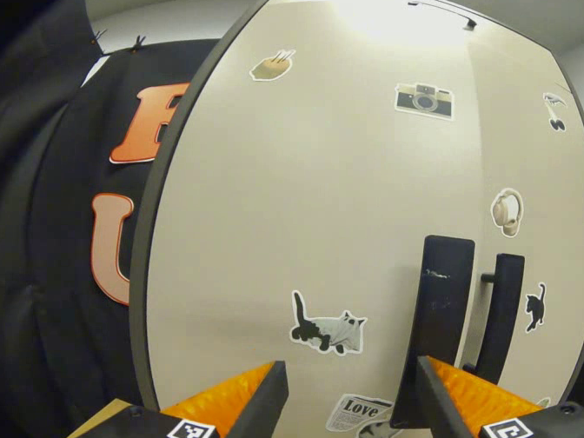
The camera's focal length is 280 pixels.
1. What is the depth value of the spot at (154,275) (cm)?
20.6 cm
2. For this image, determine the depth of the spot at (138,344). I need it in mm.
193 mm
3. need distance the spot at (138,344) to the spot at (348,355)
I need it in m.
0.180 m
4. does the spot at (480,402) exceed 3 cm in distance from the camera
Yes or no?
Yes
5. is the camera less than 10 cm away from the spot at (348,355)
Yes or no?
No
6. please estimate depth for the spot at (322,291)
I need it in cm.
19.5 cm
